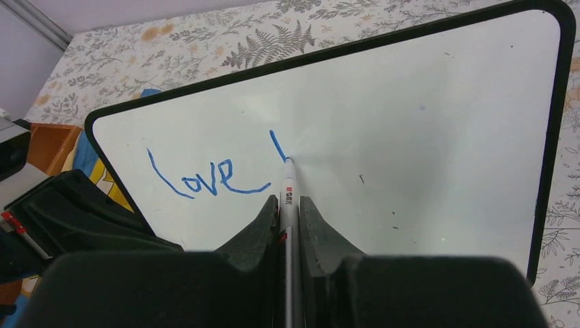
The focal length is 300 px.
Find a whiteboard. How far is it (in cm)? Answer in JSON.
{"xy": [407, 119], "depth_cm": 17.0}
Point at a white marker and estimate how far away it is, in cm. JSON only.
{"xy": [291, 268], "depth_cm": 10.4}
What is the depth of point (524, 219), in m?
0.189
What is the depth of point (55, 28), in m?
0.664
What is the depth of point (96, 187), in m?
0.267
